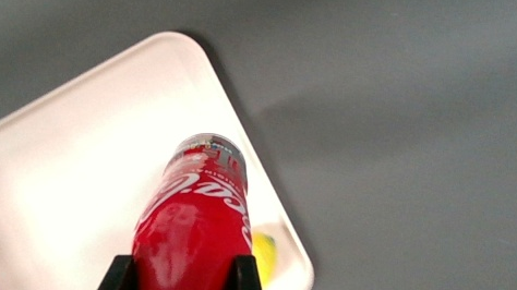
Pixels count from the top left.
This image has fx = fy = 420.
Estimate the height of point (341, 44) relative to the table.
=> 0.0 cm
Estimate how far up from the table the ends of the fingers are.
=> 20.8 cm
